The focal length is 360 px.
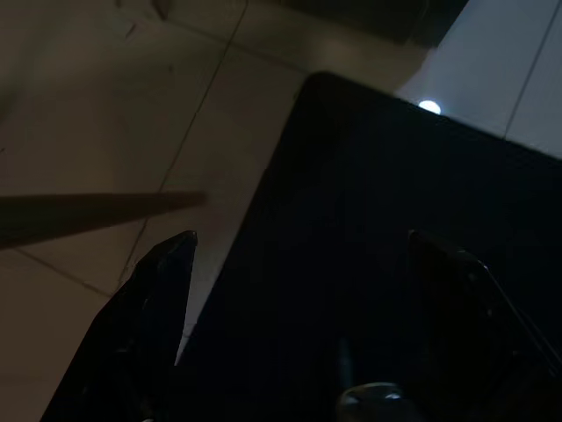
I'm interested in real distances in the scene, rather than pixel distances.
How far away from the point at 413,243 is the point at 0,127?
0.999 metres

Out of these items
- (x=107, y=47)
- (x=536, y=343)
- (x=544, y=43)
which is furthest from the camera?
(x=107, y=47)

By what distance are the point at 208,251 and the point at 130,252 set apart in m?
0.157

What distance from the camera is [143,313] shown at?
2.89 inches

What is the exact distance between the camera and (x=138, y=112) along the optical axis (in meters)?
0.760

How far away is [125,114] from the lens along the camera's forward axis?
2.521 ft

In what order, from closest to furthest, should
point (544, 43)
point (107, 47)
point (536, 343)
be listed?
point (536, 343) < point (544, 43) < point (107, 47)

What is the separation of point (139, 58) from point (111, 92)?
9.7cm

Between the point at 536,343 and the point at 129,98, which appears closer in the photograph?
the point at 536,343

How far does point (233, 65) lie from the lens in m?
0.714

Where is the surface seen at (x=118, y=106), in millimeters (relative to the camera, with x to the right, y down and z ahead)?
(-359, -225, 775)

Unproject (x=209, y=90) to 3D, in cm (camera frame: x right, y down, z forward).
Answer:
(-15.0, -23.9, 71.8)

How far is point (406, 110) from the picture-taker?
640mm

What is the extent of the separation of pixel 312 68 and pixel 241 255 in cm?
37.6

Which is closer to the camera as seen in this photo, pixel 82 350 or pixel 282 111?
pixel 82 350

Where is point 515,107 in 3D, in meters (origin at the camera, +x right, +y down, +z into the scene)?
(0.403, -0.179, 0.621)

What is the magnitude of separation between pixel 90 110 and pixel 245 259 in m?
0.497

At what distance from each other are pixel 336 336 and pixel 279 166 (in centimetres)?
31.3

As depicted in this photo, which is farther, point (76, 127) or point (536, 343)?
point (76, 127)

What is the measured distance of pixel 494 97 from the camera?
0.626 metres

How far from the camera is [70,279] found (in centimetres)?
68.7

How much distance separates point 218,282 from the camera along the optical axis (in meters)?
0.643

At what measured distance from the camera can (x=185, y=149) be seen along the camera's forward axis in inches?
27.81
